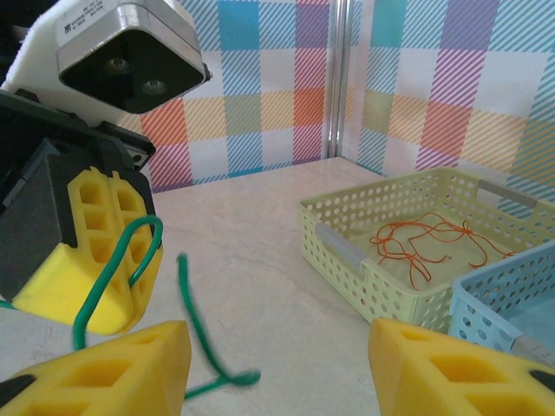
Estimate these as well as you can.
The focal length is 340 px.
Trimming one side off the image so that the blue basket at (506, 305) stays in, which side goes, the left or right? -> Left.
A card covers exactly one half of the image, right or left. Which half must it be if the part of the blue basket at (506, 305) is hidden? -> Right.
